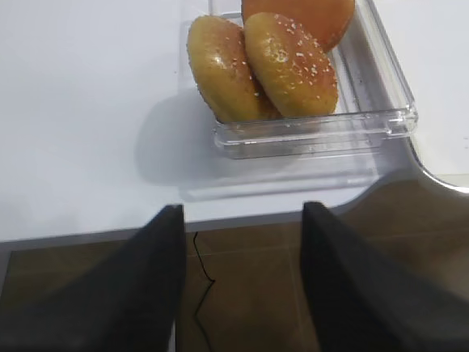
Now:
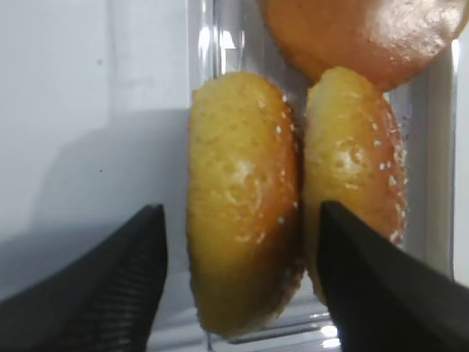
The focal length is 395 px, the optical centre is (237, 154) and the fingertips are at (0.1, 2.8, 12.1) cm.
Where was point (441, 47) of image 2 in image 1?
[345, 10]
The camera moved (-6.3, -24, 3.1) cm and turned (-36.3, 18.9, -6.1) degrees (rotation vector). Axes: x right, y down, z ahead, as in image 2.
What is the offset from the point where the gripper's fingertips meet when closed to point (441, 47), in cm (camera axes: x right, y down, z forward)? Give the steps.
Same point in image 1: (345, 10)
Lens distortion: small
Without the rotation = (345, 10) rotated by (36.3, -18.9, 6.1) degrees = (274, -394)
Shift in y = -394 - 47 = -441 px
Pixels from centre = -394 - 154 = -548 px
Depth = (focal length * move down - pixels from centre * move ahead) / shift = (395 * (-24) - (-548) * 3.1) / (-441) = (-9480 - (-1698.8)) / (-441) = -7781.2 / (-441) = 17.6 cm
Right of the camera = (x - centre x) * depth / focal length = (441 - 237) * 17.6 / 395 = 9.1 cm
Down from the camera = (y - centre y) * depth / focal length = (47 - 154) * 17.6 / 395 = -4.8 cm
Offset = (right, down, depth) - fingertips = (9.1, -4.8, 17.6) - (0.1, 2.8, 12.1) = (9.0, -7.6, 5.5) cm
If I closed now, would that point be between the fingertips? no
